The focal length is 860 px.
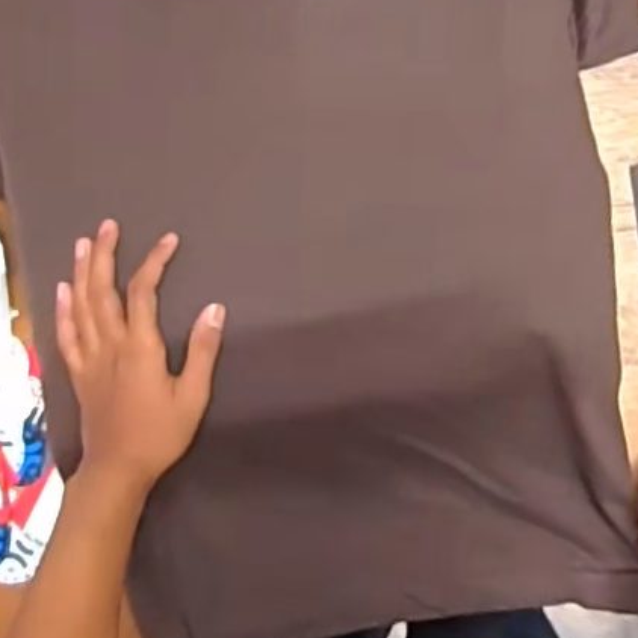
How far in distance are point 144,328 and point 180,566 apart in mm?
226

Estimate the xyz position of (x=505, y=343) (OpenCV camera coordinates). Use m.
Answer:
(0.140, 0.019, 0.665)

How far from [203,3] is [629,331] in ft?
1.370

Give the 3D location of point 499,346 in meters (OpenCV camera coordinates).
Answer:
(0.136, 0.021, 0.667)

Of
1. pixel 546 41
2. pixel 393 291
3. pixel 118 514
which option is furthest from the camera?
pixel 393 291

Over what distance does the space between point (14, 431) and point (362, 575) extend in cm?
32.1

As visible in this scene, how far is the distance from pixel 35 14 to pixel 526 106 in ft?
1.208

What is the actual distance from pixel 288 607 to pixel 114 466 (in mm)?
245

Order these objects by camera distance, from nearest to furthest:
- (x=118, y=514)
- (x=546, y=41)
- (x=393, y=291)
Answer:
(x=118, y=514)
(x=546, y=41)
(x=393, y=291)

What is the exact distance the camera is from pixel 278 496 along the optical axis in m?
0.717

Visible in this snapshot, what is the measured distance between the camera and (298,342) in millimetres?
698

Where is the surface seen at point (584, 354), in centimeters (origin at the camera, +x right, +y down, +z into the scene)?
(19.2, 2.6, 64.2)

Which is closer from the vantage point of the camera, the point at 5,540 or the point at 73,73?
the point at 73,73

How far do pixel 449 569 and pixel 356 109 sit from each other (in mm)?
375

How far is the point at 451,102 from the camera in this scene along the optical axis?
641 mm

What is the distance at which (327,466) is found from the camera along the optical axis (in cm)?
71.6

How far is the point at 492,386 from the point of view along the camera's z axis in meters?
0.674

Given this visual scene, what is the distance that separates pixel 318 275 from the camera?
27.05 inches

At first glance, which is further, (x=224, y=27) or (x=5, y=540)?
(x=5, y=540)

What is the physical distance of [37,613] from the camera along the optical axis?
19.26 inches

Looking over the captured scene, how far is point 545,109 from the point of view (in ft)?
2.061

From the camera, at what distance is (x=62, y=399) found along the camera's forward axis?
639mm

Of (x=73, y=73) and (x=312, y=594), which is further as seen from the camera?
(x=312, y=594)
